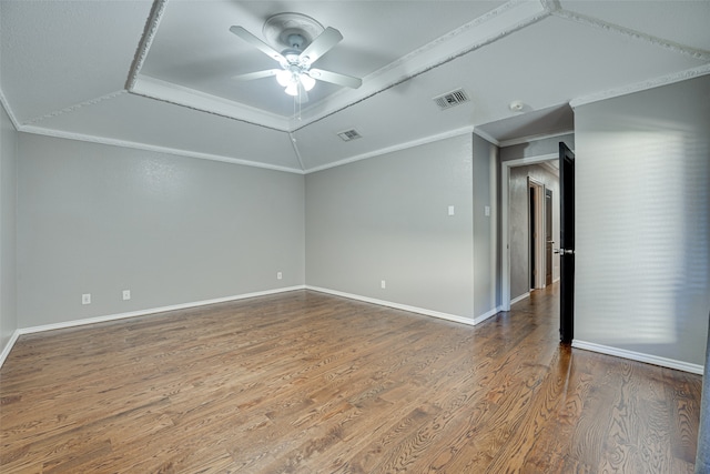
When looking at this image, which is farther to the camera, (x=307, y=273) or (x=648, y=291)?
(x=307, y=273)

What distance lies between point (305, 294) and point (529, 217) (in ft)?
13.4

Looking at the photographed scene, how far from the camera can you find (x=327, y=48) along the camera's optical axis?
2.28 meters

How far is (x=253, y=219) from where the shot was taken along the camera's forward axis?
5270mm

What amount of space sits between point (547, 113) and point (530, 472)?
318 centimetres

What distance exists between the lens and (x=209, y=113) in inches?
155

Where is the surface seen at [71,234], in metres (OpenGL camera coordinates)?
(-3.31, 0.03, -3.66)

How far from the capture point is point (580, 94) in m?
2.85

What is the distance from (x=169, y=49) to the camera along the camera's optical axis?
9.21ft

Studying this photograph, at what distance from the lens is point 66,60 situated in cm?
238

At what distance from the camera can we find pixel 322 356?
2.77 meters

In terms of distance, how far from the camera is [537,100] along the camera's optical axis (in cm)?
304

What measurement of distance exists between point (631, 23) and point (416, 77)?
5.28ft

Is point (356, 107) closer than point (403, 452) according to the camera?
No

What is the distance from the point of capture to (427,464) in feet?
4.88

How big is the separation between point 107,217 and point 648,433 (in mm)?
5320

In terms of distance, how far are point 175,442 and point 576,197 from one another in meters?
3.56

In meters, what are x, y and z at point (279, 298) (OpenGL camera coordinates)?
(-1.25, -1.01, -5.17)

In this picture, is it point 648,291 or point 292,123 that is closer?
point 648,291

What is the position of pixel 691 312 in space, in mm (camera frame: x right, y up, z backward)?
(2573, -576, -2396)

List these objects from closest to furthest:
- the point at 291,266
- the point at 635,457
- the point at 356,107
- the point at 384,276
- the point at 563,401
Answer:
the point at 635,457 → the point at 563,401 → the point at 356,107 → the point at 384,276 → the point at 291,266

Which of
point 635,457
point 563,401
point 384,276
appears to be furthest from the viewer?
point 384,276

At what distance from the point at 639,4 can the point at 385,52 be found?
5.93 ft
